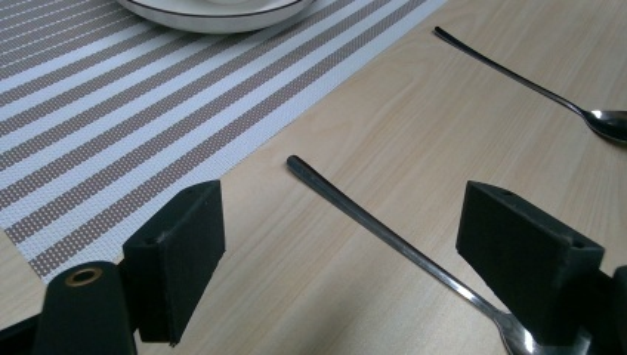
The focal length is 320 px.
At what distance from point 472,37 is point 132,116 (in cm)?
28.0

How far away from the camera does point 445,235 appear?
0.173m

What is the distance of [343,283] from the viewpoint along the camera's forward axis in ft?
0.504

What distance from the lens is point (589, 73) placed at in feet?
0.883

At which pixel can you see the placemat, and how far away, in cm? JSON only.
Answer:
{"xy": [126, 111], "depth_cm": 19.8}

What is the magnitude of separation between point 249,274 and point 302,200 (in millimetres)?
48

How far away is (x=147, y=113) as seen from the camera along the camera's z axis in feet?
0.651

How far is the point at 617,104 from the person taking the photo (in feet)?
0.819

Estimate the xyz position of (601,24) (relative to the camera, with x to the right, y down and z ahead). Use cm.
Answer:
(28.7, -15.1, 31.6)

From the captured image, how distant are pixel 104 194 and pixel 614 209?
29.5 centimetres

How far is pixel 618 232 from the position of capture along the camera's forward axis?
18.5cm

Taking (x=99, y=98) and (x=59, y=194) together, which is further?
(x=99, y=98)

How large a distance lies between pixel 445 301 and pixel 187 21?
22.7 centimetres

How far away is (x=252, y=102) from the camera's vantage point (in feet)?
0.694

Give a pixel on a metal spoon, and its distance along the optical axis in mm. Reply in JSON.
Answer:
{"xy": [374, 225], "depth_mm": 170}

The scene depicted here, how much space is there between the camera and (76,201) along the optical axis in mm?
163

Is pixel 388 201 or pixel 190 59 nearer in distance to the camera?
pixel 388 201

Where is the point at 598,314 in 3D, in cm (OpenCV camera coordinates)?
(5.7, 2.7, 6.4)

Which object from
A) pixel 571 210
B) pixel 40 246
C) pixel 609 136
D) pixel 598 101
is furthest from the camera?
pixel 598 101
